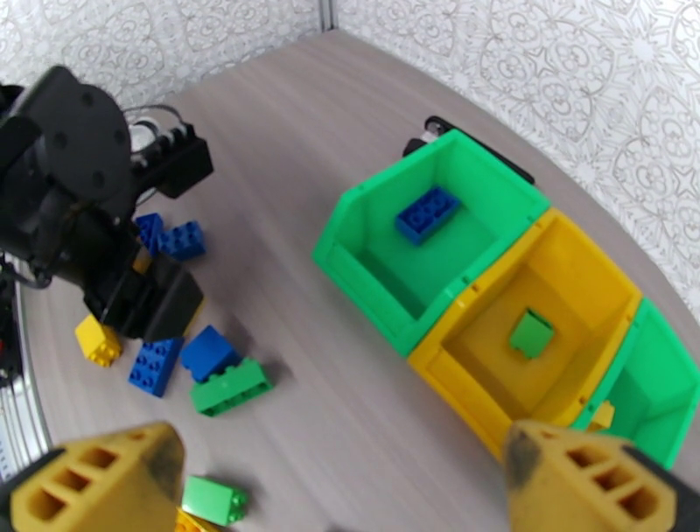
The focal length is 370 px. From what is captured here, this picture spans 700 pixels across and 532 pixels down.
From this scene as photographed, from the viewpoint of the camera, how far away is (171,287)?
22.4 centimetres

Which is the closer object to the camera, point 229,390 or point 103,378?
point 229,390

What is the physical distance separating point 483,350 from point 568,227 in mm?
131

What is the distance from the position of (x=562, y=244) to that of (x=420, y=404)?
188 mm

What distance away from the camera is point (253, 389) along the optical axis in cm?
27.9

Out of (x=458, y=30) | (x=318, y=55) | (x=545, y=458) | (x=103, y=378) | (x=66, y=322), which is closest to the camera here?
(x=545, y=458)

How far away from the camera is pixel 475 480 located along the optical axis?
0.798 feet

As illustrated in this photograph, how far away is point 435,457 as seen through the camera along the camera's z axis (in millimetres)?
257

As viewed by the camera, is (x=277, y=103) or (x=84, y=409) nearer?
(x=84, y=409)

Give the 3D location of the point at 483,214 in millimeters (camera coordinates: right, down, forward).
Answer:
(141, -55, 355)

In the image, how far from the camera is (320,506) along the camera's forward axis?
24.0 centimetres

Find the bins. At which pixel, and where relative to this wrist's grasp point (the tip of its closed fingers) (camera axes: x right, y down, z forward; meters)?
[559, 280], offset (0.205, -0.037, 0.218)

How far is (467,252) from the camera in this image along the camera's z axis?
34.7 centimetres

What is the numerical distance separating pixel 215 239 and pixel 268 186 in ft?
0.282

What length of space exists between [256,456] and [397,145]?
0.374m

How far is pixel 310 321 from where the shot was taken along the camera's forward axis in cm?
32.1

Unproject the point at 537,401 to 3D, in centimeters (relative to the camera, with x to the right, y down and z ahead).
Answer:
(16.7, 11.6, 26.9)

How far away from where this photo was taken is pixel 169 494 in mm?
76
